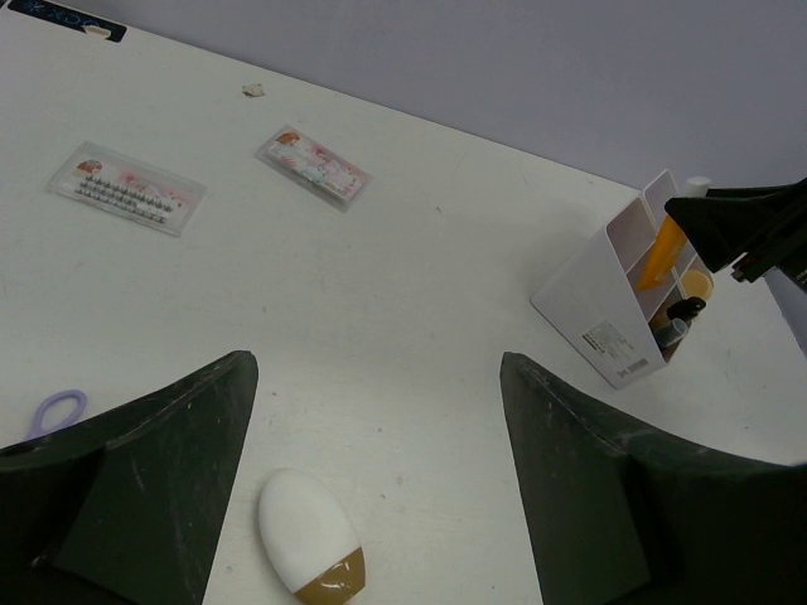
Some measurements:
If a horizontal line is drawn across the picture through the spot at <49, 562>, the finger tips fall above it.
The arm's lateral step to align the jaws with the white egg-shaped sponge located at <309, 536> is 55 mm left.
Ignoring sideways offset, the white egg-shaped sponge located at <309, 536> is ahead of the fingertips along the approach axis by 14 mm.
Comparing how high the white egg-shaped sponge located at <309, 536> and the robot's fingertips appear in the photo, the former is lower.
